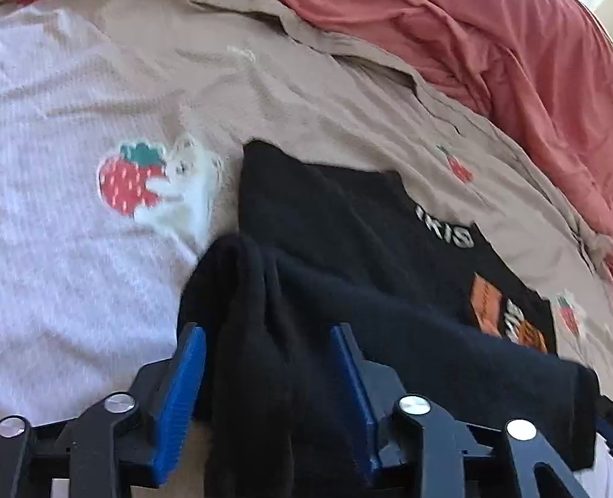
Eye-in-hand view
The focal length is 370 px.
I'd like the distance from the camera to pixel (323, 29).

19 inches.

quick q: pixel (363, 254) under 20 inches from the cam? Write 1 for yes and 0 for no.

1

Let me know whether pixel (138, 170) is farther from the camera than 6 inches. Write 1 for yes and 0 for no.

1

